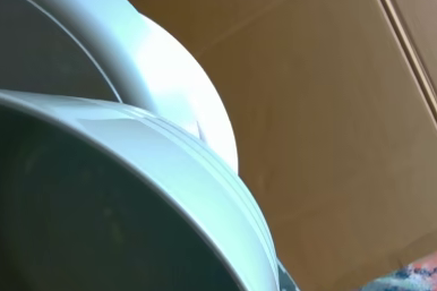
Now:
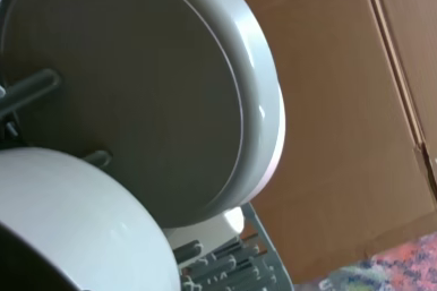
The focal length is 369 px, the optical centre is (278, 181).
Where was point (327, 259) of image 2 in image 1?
[358, 272]
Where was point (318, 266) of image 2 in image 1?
[349, 280]
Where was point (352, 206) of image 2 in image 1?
[379, 212]
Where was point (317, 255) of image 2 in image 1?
[347, 268]
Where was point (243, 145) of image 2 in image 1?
hidden
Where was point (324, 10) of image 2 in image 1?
[324, 6]
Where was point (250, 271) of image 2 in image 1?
out of view
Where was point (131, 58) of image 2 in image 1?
out of view
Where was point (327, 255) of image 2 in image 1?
[358, 267]
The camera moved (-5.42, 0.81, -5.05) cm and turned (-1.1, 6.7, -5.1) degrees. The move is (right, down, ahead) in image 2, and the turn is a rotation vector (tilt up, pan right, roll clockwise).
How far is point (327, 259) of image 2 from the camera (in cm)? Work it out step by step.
Same point in image 1: (358, 272)
Lens distortion: small
Without the rotation = (358, 272) rotated by (1.1, -6.7, 5.1) degrees = (306, 268)
Disparity in x = 306 - 327 = -21 px
Pixels from centre = 306 - 278 = 28 px
Depth = (focal length * move right - pixels from centre * move ahead) / disparity = (369 * (-5.42) - 28 * (-5.05)) / (-21) = (-1999.98 - (-141.4)) / (-21) = -1858.58 / (-21) = 88.5 cm
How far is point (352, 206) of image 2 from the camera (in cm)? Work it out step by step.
Same point in image 1: (379, 212)
Lens distortion: small
Without the rotation = (379, 212) rotated by (1.1, -6.7, 5.1) degrees = (331, 211)
Disparity in x = 331 - 352 = -21 px
Pixels from centre = 331 - 278 = 53 px
Depth = (focal length * move right - pixels from centre * move ahead) / disparity = (369 * (-5.42) - 53 * (-5.05)) / (-21) = (-1999.98 - (-267.65)) / (-21) = -1732.33 / (-21) = 82.5 cm
